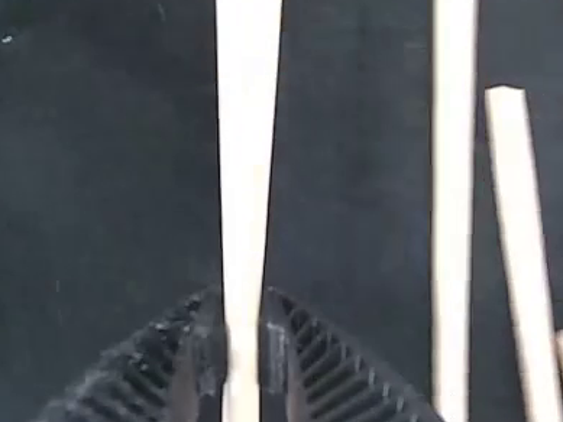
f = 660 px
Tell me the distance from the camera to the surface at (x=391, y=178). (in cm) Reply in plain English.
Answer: Relative to the camera, the surface at (x=391, y=178) sits at a depth of 15.3 centimeters.
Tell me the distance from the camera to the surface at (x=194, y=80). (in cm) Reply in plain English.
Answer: Relative to the camera, the surface at (x=194, y=80) sits at a depth of 14.8 centimeters.
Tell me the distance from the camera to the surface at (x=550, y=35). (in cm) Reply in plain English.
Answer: Relative to the camera, the surface at (x=550, y=35) sits at a depth of 14.6 centimeters.
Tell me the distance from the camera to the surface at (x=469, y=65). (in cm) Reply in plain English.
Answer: Relative to the camera, the surface at (x=469, y=65) sits at a depth of 14.7 centimeters.
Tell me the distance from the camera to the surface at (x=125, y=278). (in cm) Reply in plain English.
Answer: Relative to the camera, the surface at (x=125, y=278) sits at a depth of 16.0 centimeters.
